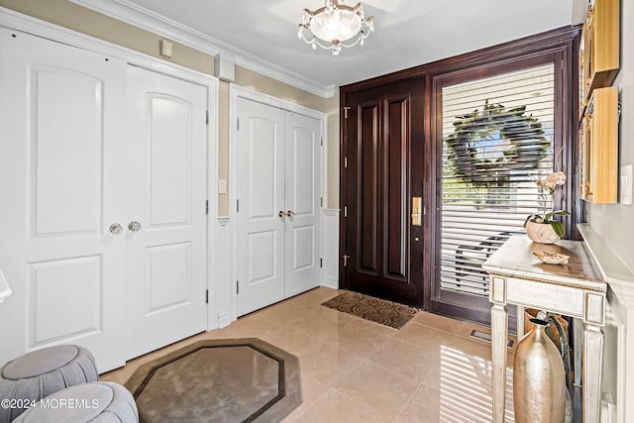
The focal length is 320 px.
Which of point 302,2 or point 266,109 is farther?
point 266,109

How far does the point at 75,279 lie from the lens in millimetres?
2033

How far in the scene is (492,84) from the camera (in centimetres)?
283

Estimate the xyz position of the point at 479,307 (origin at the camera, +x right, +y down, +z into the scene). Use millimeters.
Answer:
(1504, 887, 2916)

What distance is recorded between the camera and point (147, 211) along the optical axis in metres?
2.38

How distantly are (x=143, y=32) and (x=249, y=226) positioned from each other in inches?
70.9

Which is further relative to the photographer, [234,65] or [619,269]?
[234,65]

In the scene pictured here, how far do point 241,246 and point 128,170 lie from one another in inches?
47.8

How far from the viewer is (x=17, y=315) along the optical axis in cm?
182

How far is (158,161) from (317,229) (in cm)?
208

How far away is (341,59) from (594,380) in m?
2.98

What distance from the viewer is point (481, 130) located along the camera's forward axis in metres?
2.85

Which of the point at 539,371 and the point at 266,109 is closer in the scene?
the point at 539,371

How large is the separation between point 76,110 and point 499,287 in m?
2.63

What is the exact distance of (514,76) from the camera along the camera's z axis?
2.74 m

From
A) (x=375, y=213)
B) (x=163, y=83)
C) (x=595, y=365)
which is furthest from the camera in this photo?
(x=375, y=213)

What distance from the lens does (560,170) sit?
8.20ft

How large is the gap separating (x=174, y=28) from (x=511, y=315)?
3.65 metres

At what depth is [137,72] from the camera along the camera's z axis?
2289mm

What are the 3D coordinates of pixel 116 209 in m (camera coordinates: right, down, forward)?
(-1.39, -0.01, 2.19)

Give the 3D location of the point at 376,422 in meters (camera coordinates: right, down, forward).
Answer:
(0.32, 1.12, 1.68)

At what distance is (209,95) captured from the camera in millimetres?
2738

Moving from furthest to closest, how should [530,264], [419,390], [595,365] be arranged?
[419,390]
[530,264]
[595,365]
